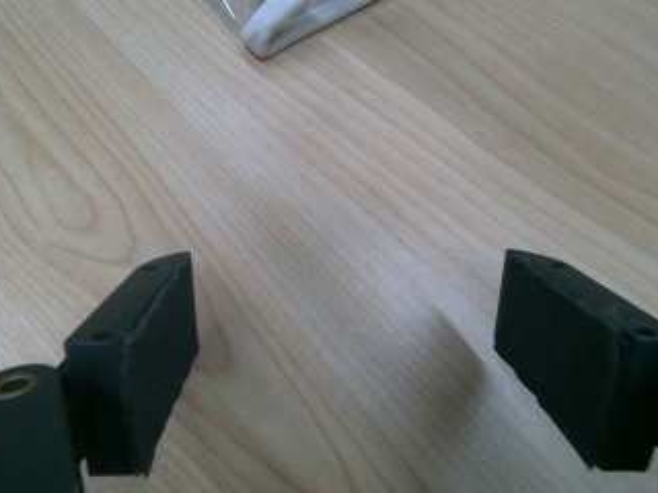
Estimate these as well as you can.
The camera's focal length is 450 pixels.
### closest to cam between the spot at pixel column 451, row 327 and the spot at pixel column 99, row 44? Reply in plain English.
Checking the spot at pixel column 451, row 327 against the spot at pixel column 99, row 44, the one with less depth is the spot at pixel column 451, row 327.

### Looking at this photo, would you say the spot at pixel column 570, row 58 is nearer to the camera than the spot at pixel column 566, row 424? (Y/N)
N

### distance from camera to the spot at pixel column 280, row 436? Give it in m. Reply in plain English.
The spot at pixel column 280, row 436 is at a depth of 0.10 m.

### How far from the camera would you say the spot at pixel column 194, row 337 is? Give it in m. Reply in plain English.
In this image, the depth of the spot at pixel column 194, row 337 is roughly 0.10 m.

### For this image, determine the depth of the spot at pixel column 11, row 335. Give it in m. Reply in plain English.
The distance from the camera to the spot at pixel column 11, row 335 comes out to 0.10 m.

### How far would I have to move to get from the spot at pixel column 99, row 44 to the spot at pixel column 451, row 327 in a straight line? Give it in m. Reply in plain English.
Between the spot at pixel column 99, row 44 and the spot at pixel column 451, row 327, the distance is 0.14 m.

